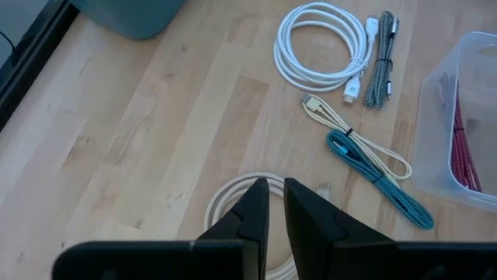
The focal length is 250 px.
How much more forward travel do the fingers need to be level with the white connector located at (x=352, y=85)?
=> 26.9cm.
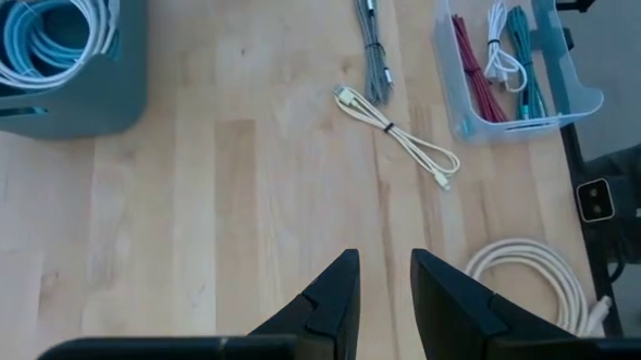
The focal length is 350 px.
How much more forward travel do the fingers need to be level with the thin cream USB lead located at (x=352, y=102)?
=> 34.9cm.
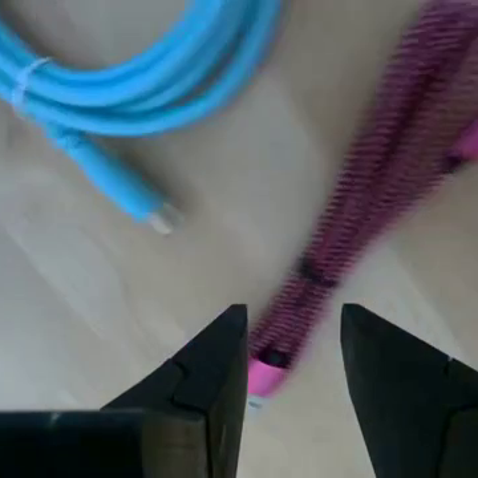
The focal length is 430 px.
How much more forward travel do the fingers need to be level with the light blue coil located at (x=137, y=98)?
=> 4.5cm.
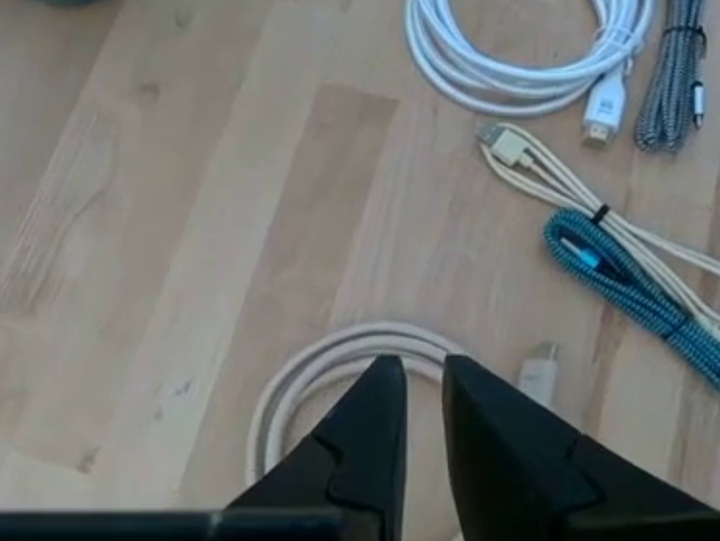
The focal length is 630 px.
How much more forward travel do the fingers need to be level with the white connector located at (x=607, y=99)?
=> 27.1cm.
